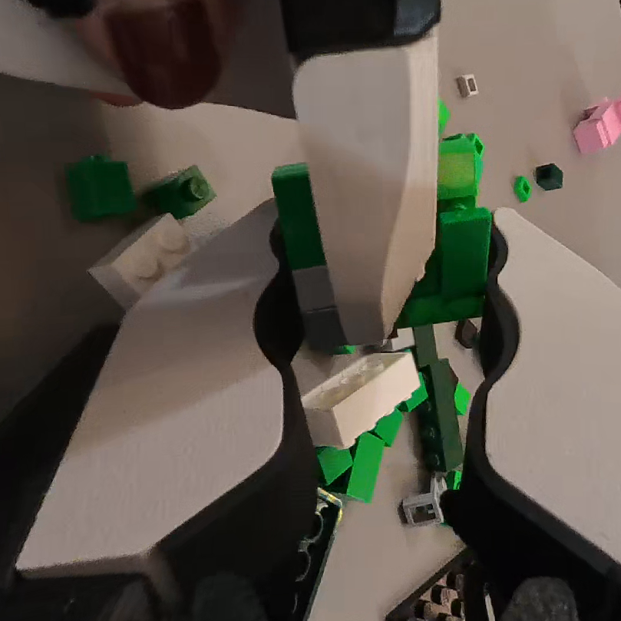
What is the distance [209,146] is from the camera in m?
0.143

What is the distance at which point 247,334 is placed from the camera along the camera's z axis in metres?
0.092

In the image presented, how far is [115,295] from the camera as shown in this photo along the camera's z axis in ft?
0.411

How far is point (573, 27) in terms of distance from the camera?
303 millimetres

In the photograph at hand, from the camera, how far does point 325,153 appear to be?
7.0 cm

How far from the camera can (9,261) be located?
114 millimetres

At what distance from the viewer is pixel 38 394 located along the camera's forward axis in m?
0.087

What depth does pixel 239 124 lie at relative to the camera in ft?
0.490

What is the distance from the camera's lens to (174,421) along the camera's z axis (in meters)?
0.081
